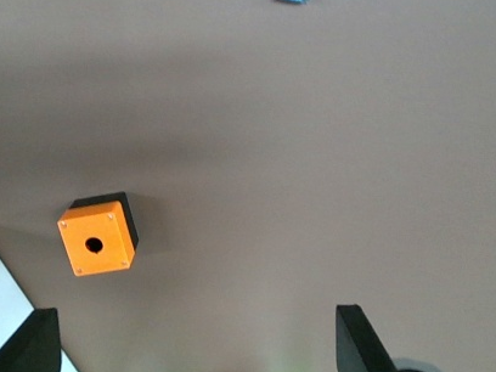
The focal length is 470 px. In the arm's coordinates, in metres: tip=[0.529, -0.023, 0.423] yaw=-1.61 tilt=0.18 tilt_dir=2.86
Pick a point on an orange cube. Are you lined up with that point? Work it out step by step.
Orange cube: at (96, 238)
Going straight down, the gripper lands at: (231, 92)
Gap right in the image ~ -0.167 m
Gap up in the image ~ -0.175 m
Image right, in the arm's axes = (cos(yaw), sin(yaw)) = (cos(-1.61), sin(-1.61)) = (-0.039, -0.999)
Image up, in the arm's axes = (-sin(yaw), cos(yaw)) = (0.999, -0.039)
Move = gap right * image right + gap up * image up = -0.167 * (-0.039, -0.999) + (-0.175) * (0.999, -0.039) = (-0.168, 0.174) m
New position = tip + move = (0.529, -0.023) + (-0.168, 0.174) = (0.361, 0.151) m
Length of the move = sqrt((-0.168)**2 + 0.174**2) = 0.242 m
Lined up (within 0.02 m)? 0.242 >= 0.02, so no
